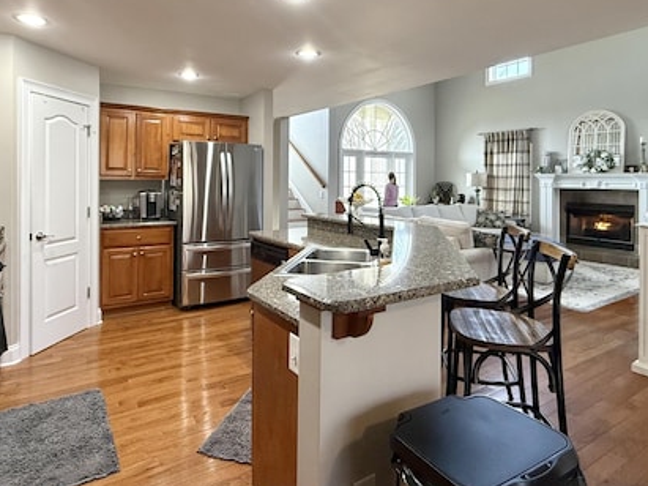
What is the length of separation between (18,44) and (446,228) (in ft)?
13.6

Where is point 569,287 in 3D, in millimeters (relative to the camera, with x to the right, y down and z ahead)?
(3191, 596, 6323)

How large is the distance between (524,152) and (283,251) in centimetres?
776

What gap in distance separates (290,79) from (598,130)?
6.68 meters

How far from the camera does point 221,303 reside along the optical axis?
5289 millimetres

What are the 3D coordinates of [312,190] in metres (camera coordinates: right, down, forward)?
(-0.26, -1.11, 10.05)

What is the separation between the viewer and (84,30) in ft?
10.6

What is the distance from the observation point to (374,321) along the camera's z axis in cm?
143

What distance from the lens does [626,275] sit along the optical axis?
7.32 metres

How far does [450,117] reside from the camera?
11555 mm

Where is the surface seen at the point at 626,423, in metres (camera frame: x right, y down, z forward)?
(1.67, 1.00, 2.67)

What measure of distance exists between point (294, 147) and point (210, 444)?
8.11 metres

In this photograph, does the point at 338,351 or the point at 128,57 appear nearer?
the point at 338,351

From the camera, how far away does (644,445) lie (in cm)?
243

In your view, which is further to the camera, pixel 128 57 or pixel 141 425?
pixel 128 57

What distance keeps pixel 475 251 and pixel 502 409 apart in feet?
12.4

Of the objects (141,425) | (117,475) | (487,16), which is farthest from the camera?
(487,16)

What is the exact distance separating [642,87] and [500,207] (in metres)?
3.15

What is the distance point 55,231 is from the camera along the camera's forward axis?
12.5 feet

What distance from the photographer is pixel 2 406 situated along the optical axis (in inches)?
106

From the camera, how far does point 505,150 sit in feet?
33.4

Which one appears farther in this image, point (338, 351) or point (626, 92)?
point (626, 92)

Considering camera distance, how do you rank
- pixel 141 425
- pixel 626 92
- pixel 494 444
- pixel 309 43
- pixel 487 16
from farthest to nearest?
pixel 626 92 > pixel 309 43 > pixel 487 16 > pixel 141 425 > pixel 494 444
